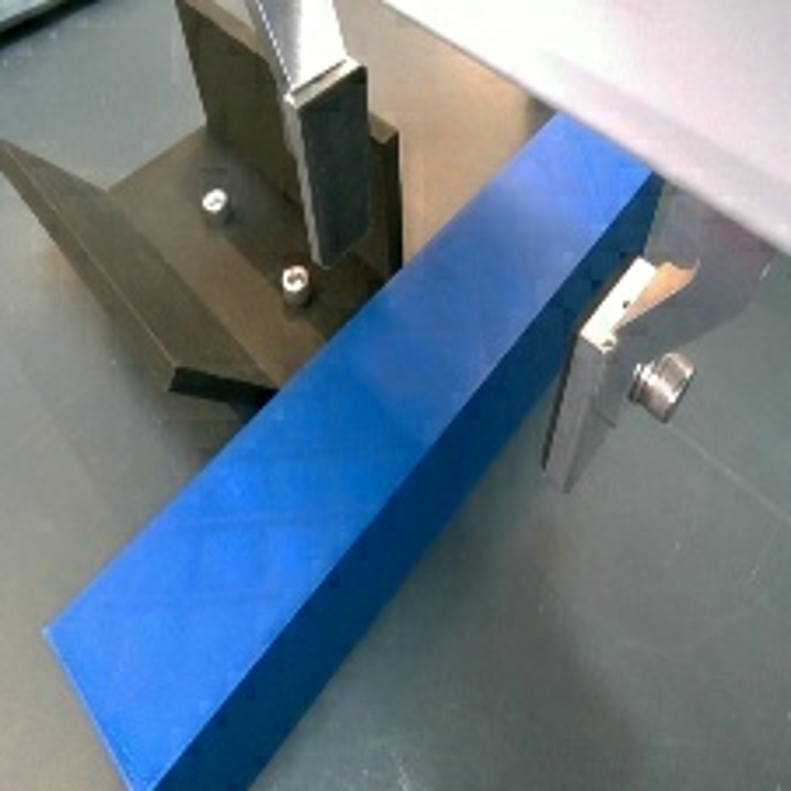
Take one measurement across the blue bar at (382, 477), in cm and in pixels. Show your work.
True size ≈ 5.2 cm
Endpoints: (276, 396), (443, 524)
Apparent size = sqrt((443 - 276)^2 + (524 - 396)^2) = 210 px
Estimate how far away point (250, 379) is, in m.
0.17
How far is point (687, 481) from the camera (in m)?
0.16
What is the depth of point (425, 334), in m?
0.14
